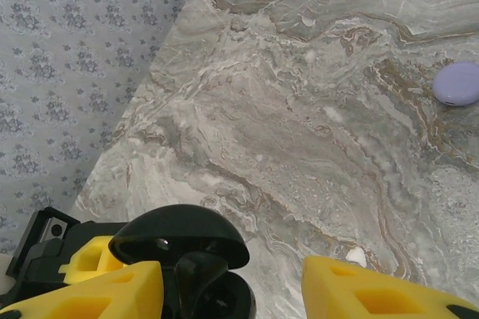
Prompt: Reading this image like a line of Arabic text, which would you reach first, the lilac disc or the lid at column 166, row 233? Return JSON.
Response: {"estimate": "the lilac disc"}

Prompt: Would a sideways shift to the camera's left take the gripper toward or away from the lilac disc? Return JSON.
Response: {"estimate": "away from"}

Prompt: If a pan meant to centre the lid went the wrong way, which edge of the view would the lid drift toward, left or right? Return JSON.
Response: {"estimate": "left"}

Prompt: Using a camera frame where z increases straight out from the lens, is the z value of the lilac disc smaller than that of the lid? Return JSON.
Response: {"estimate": "no"}

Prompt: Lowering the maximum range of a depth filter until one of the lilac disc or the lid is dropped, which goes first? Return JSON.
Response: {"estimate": "the lilac disc"}

